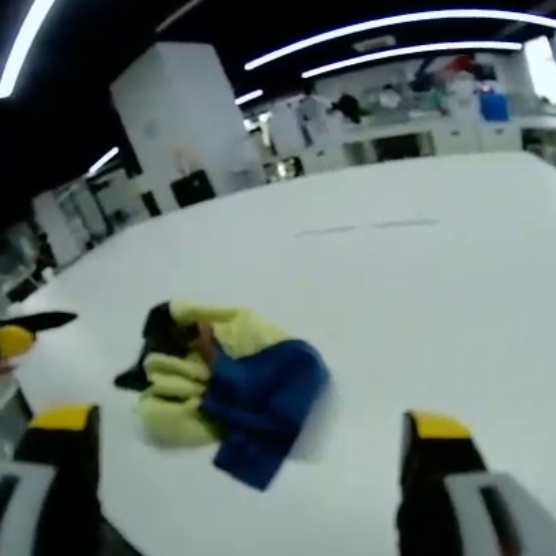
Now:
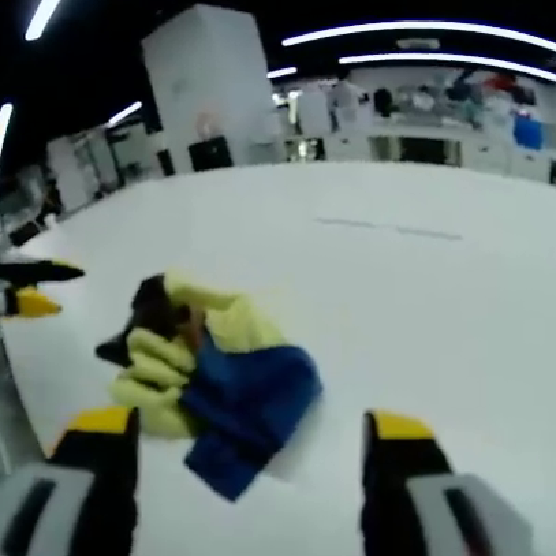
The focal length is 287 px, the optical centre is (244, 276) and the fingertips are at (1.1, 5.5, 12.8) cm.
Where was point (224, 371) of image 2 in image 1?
[237, 374]
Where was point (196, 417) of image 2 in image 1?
[217, 420]
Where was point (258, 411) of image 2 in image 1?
[274, 404]
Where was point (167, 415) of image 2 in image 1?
[190, 423]
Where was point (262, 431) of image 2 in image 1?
[280, 421]
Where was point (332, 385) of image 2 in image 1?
[337, 369]
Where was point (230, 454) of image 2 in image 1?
[255, 448]
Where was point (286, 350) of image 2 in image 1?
[288, 344]
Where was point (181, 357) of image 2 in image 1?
[196, 369]
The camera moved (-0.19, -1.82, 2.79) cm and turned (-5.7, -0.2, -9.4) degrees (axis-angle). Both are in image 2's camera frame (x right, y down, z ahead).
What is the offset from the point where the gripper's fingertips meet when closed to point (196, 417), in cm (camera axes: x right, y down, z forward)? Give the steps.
Match in image 1: (217, 420)
Lens distortion: large, but it has little effect on this depth
Corrected for the turn = (217, 420) rotated by (5.7, 0.2, 9.4) degrees = (199, 380)
Parallax in y = 380 − 417 = -37 px
Pixels from centre = 380 − 276 = 104 px
Depth = (focal length × move down − pixels from centre × move ahead) ÷ parallax = (287 × (-1.82) − 104 × 2.79) ÷ (-37) = (-522.34 − 290.16) ÷ (-37) = -812.5 ÷ (-37) = 22.0 cm
Right of the camera ≈ -4.1 cm
Down from the camera ≈ 12.0 cm
From the fingertips = (right, down, depth) − fingertips = (-4.1, 12.0, 22.0) − (1.1, 5.5, 12.8) = (-5.2, 6.5, 9.2) cm
Between the fingers? no
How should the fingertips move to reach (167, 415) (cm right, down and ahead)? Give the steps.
Match in image 1: (190, 423)
Lens distortion: large, but it has little effect on this depth
Corrected for the turn = (190, 423) rotated by (5.7, 0.2, 9.4) degrees = (173, 379)
Parallax in y = 379 − 415 = -36 px
Pixels from centre = 379 − 276 = 103 px
Depth = (focal length × move down − pixels from centre × move ahead) ÷ parallax = (287 × (-1.82) − 103 × 2.79) ÷ (-36) = (-522.34 − 287.37) ÷ (-36) = -809.71 ÷ (-36) = 22.5 cm
Right of the camera ≈ -6.8 cm
Down from the camera ≈ 12.3 cm
From the fingertips = (right, down, depth) − fingertips = (-6.8, 12.3, 22.5) − (1.1, 5.5, 12.8) = (-7.9, 6.8, 9.7) cm
Between the fingers? no
